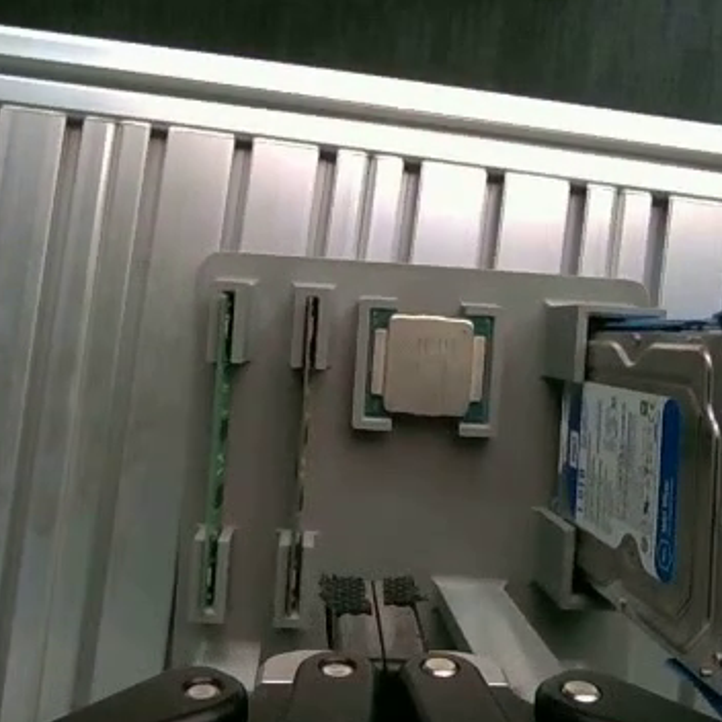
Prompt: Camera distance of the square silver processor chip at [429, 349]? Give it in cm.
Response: 35.6 centimeters.

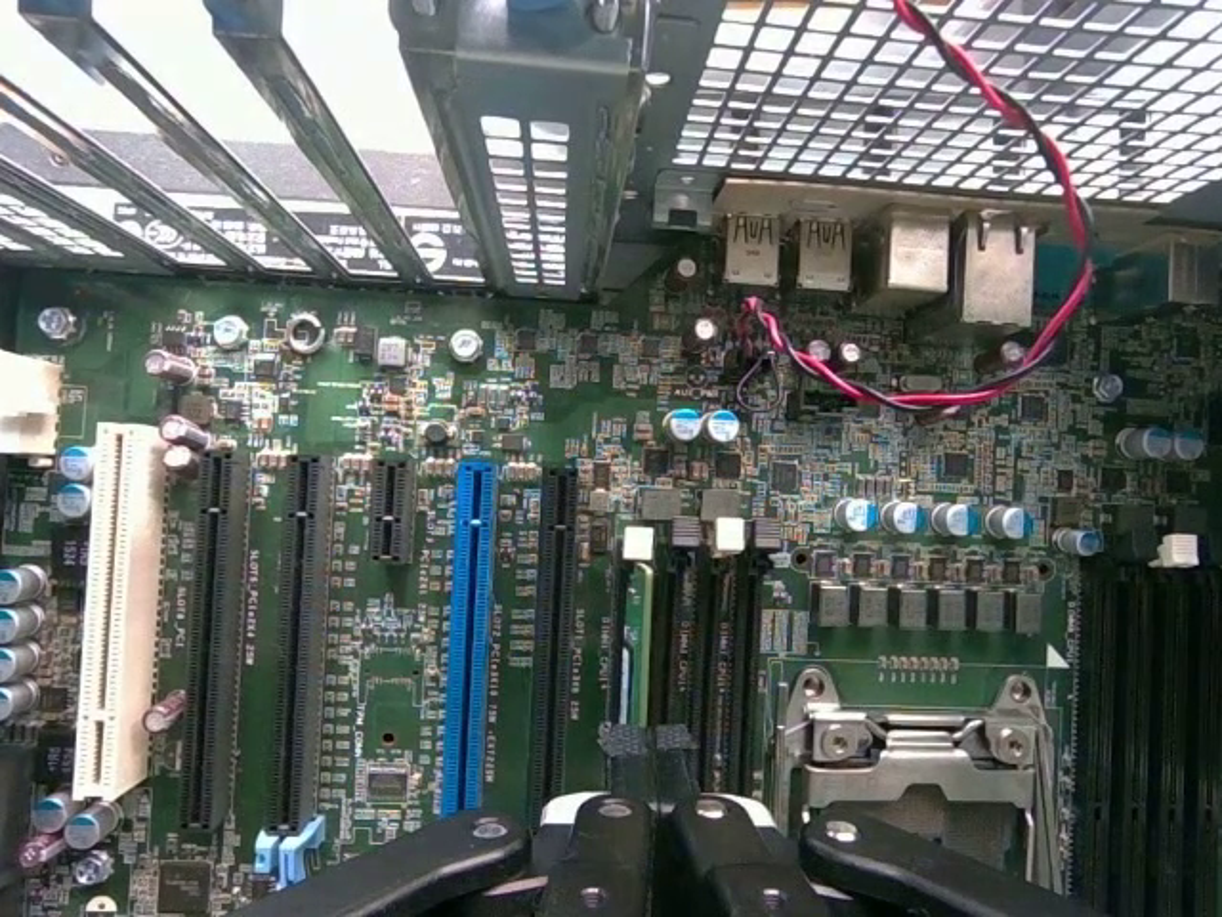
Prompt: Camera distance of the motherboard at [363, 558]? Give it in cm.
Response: 19.0 centimeters.

